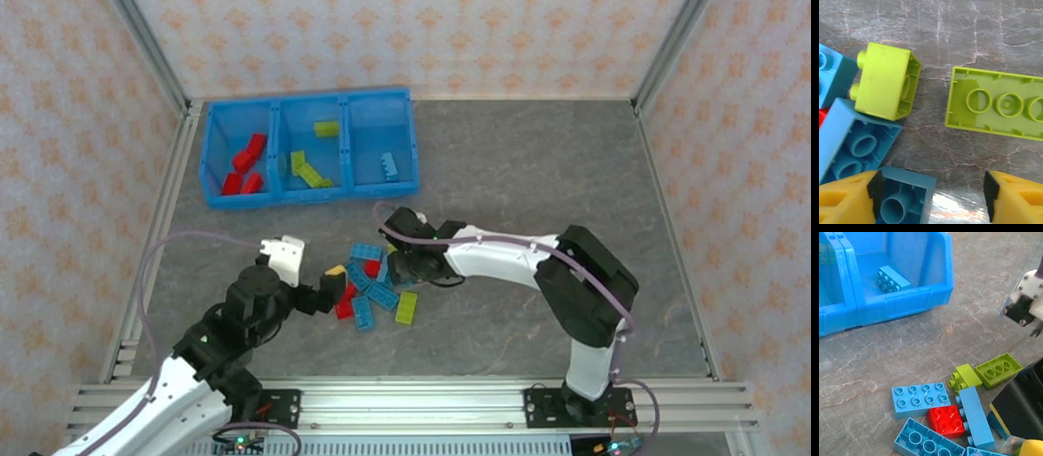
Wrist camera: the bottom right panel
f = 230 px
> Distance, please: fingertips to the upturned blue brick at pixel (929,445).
144 millimeters
